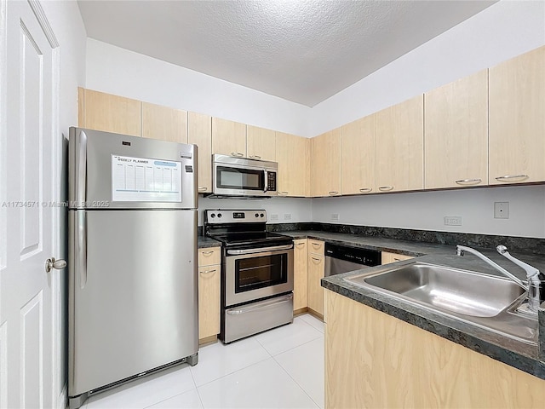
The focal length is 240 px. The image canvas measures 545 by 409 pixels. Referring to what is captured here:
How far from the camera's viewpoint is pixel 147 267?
1.70 meters

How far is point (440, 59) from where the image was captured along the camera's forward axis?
2123 millimetres

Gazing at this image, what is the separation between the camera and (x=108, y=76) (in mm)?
2252

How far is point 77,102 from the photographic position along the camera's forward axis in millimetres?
1863

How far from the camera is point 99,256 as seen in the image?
5.04 ft

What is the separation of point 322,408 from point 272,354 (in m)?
0.63

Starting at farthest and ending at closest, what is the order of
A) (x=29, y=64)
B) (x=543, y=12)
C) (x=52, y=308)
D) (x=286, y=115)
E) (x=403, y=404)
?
(x=286, y=115) > (x=543, y=12) > (x=52, y=308) > (x=29, y=64) > (x=403, y=404)

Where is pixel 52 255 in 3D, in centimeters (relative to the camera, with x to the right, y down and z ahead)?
(-117, 27, 129)

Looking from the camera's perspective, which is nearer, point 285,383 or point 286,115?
point 285,383

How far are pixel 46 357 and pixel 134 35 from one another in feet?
7.97

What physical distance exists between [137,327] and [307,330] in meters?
1.53

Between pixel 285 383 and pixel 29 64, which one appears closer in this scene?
pixel 29 64

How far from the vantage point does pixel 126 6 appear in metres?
1.82

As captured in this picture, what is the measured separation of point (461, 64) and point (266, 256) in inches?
93.1

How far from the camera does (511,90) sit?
1.50 m

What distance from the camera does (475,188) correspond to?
6.28 feet

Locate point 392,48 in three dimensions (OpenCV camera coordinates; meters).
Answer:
(1.14, -1.47, 2.29)

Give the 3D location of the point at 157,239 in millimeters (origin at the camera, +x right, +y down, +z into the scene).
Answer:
(-824, 254, 1739)

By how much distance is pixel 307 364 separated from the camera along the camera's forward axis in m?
1.88

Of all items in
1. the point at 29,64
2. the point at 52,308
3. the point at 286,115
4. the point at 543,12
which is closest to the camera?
the point at 29,64

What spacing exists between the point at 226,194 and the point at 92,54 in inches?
68.1

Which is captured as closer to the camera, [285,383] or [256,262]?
[285,383]

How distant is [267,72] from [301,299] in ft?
8.31
